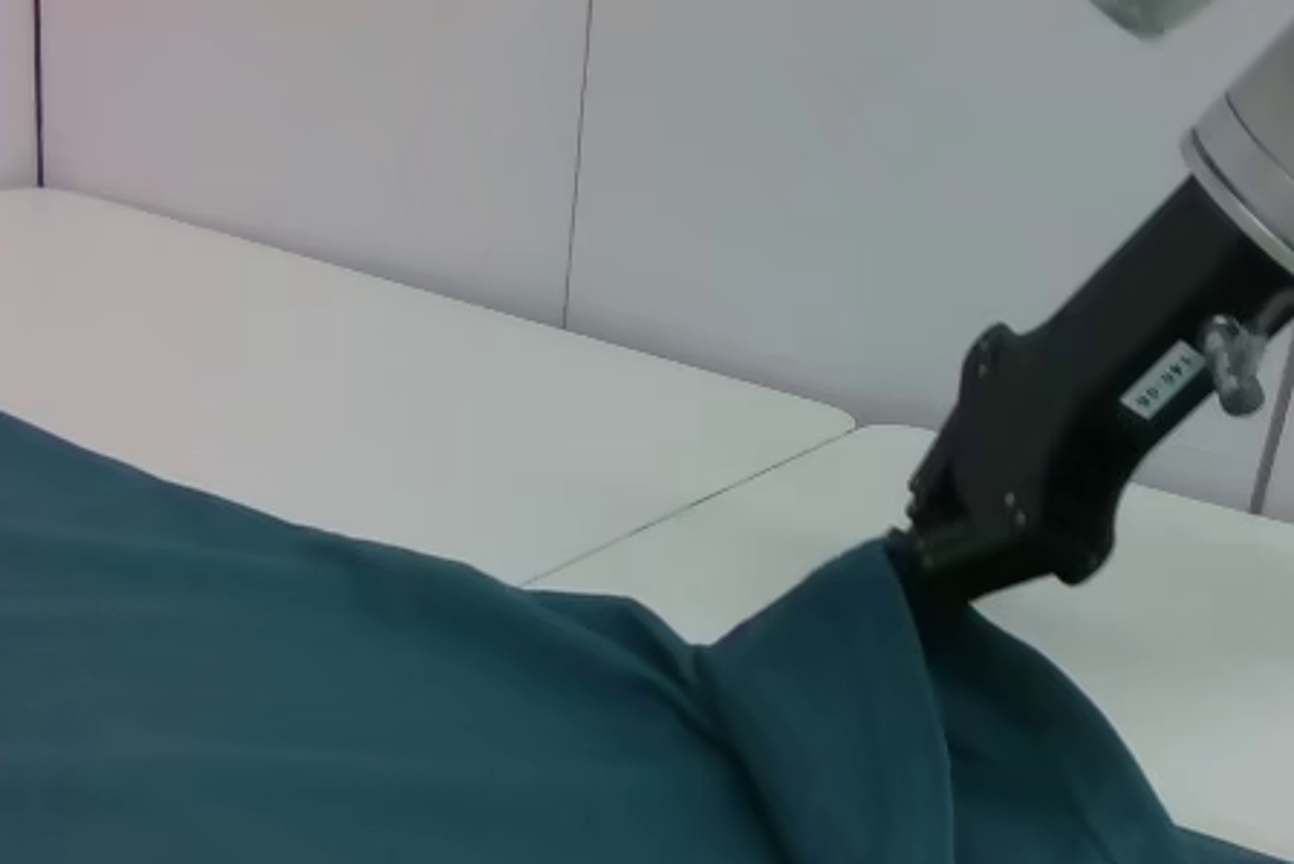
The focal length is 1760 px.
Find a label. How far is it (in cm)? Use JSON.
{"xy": [1182, 362], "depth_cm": 46.6}
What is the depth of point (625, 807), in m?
0.482
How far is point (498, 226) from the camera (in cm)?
98.0
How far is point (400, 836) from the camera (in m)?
0.456
